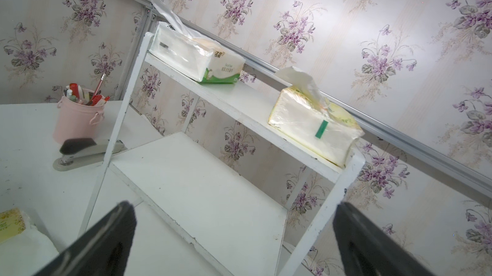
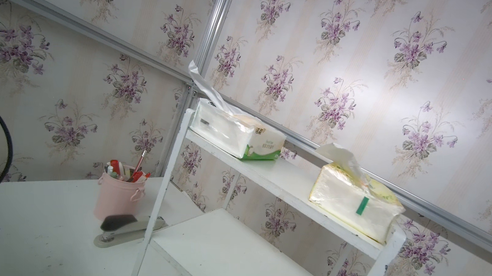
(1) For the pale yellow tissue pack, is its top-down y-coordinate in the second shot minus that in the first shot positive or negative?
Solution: positive
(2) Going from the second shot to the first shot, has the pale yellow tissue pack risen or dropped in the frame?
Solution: risen
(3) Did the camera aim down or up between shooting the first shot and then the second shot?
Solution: up
